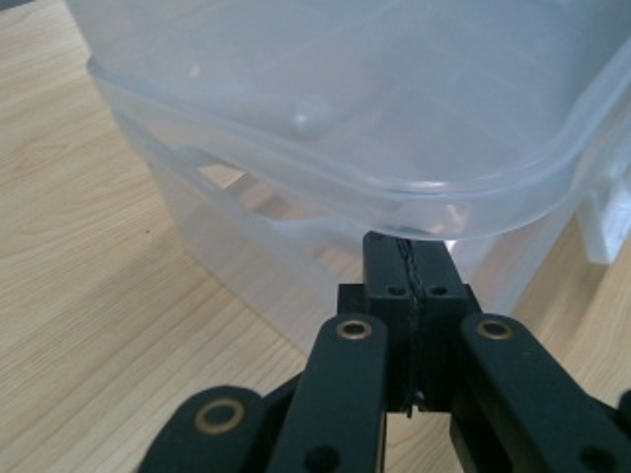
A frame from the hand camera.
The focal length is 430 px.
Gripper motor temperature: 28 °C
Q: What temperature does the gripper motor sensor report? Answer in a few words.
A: 28 °C
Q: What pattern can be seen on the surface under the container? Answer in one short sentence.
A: It has a light wood-grain pattern.
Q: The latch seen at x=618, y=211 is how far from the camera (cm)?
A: ~22.2 centimetres
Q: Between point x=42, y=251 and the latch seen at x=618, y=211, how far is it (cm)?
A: ~32.8 centimetres
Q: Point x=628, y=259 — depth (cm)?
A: ~27.4 centimetres
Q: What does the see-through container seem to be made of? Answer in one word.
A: Plastic
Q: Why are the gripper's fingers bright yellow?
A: The gripper's fingers are black, not bright yellow.
